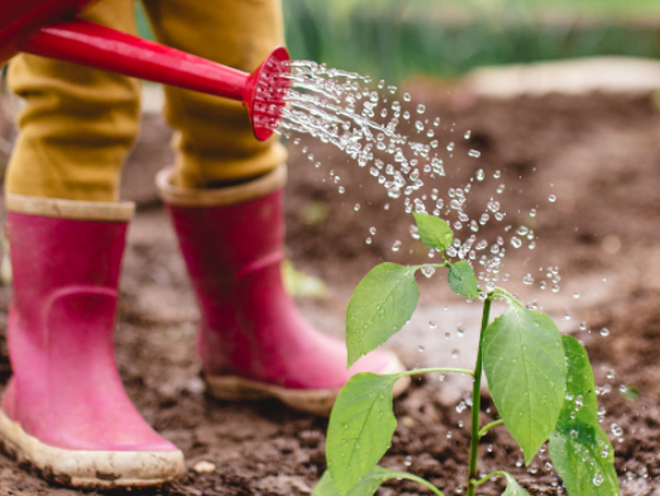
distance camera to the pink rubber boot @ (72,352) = 101cm
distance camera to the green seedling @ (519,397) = 79cm
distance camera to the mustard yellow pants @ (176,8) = 106cm
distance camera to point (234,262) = 110cm
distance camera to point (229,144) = 108cm
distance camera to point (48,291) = 102cm
